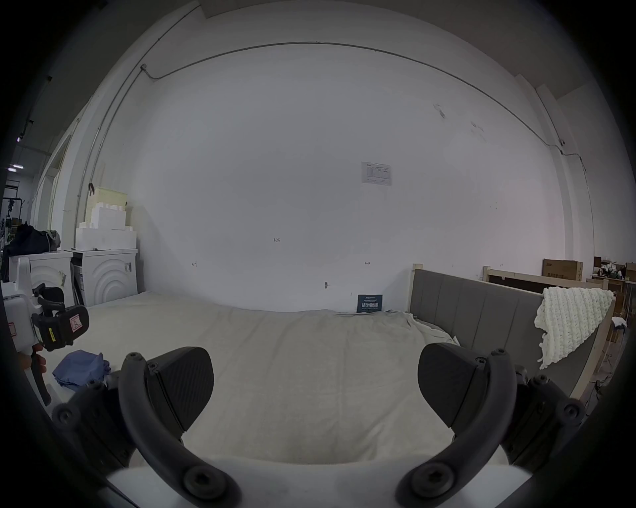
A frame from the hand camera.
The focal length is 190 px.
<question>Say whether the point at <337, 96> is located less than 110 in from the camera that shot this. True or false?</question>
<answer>true</answer>
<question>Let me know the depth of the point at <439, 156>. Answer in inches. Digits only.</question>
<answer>47.6</answer>
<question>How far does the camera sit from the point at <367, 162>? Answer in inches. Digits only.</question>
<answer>47.6</answer>
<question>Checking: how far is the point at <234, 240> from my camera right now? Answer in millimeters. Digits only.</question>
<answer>1210</answer>
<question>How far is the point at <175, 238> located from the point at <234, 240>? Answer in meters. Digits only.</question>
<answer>0.544</answer>
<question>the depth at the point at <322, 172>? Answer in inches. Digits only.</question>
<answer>47.5</answer>
